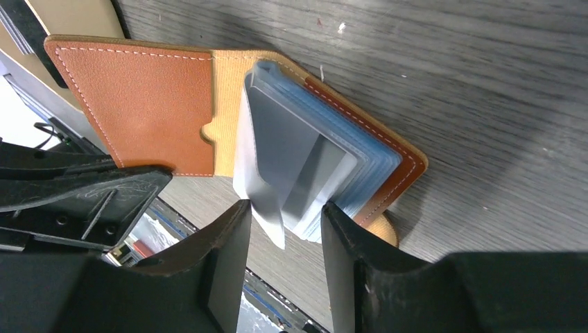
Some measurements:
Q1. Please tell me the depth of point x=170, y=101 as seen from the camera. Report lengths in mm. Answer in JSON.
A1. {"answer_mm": 137}

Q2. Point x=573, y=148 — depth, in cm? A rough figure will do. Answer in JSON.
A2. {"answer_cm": 8}

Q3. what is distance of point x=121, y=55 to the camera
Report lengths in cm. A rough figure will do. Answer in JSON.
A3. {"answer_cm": 12}

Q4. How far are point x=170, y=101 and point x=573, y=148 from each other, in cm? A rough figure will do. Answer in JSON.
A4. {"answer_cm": 14}

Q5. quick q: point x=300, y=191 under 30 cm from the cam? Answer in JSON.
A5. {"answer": true}

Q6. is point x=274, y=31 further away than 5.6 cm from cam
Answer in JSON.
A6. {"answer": true}

